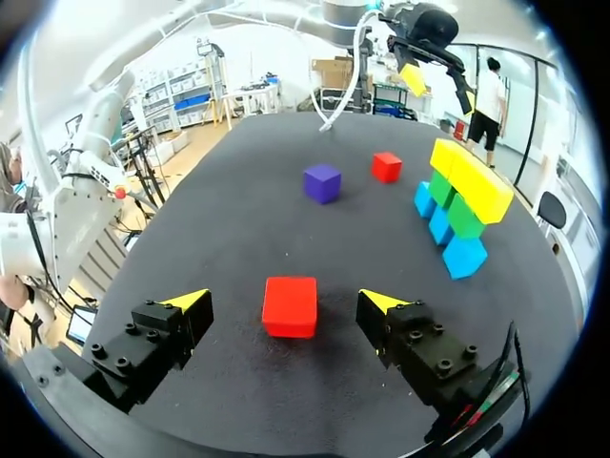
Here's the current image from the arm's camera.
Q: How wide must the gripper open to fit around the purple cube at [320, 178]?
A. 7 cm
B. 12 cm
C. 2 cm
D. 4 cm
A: D
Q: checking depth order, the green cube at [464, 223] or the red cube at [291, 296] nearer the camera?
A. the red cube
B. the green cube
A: A
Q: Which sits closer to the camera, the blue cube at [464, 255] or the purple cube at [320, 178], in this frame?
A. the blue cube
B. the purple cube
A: A
